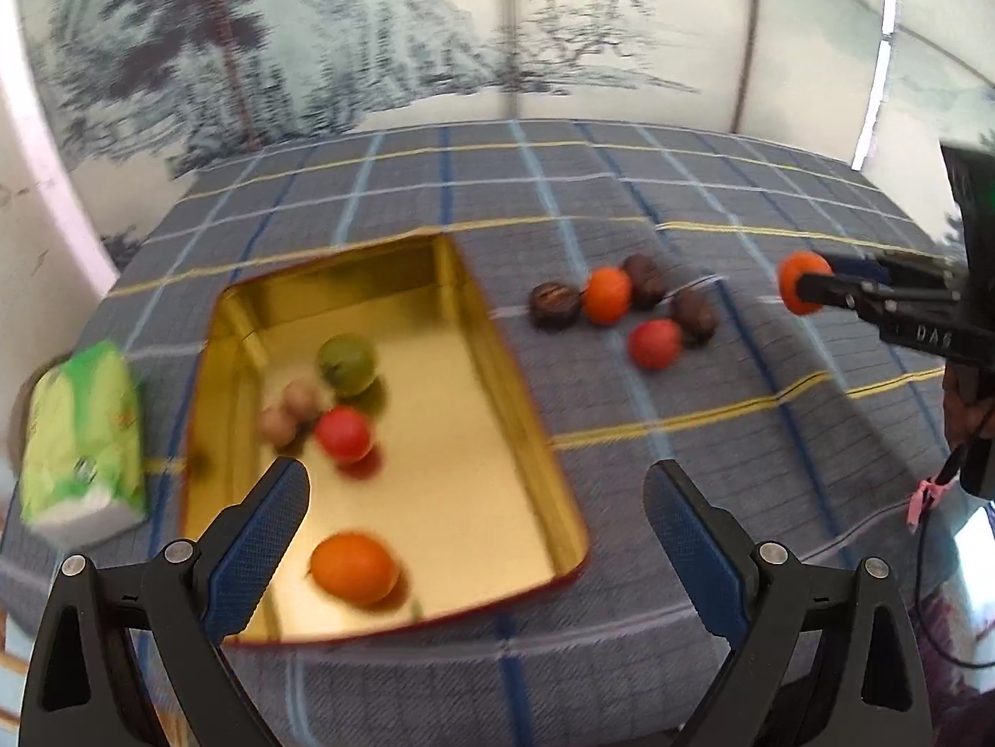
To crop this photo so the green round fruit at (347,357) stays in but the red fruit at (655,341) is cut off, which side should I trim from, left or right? Right.
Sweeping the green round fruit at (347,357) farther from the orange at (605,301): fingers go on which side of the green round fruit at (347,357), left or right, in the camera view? Right.
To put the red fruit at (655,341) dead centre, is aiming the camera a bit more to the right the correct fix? Yes.
